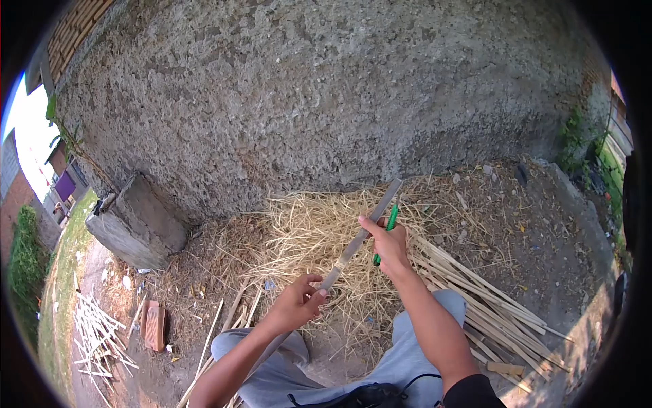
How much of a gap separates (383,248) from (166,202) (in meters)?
1.212

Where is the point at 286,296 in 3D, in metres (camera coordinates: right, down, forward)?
(-0.055, 0.157, 0.331)

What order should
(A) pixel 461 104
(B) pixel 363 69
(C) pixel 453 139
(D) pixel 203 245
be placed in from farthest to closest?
(D) pixel 203 245, (C) pixel 453 139, (A) pixel 461 104, (B) pixel 363 69

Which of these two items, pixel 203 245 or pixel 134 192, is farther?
pixel 203 245

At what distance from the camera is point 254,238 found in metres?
1.103

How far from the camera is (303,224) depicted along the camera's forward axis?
36.30 inches

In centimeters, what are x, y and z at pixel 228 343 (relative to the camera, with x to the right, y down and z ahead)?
(-21.1, 32.2, 37.5)

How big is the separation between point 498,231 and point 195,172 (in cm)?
162.4

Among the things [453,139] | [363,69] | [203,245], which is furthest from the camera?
[203,245]

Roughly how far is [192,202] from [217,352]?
938 mm

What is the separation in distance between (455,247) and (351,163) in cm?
67.1

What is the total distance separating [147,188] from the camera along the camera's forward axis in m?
0.899

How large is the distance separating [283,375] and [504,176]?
1547 mm

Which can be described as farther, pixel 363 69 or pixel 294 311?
pixel 363 69

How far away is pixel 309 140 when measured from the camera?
0.907 meters

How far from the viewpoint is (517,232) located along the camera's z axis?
0.793 metres

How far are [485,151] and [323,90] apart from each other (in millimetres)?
1087

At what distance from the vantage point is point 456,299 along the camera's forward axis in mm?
346

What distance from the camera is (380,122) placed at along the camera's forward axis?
2.828 feet

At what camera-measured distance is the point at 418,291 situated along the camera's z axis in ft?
1.058

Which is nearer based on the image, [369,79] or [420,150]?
[369,79]

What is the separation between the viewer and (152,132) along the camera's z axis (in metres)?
0.714

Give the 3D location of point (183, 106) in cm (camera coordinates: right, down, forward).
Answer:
(-57.1, -41.4, 68.0)
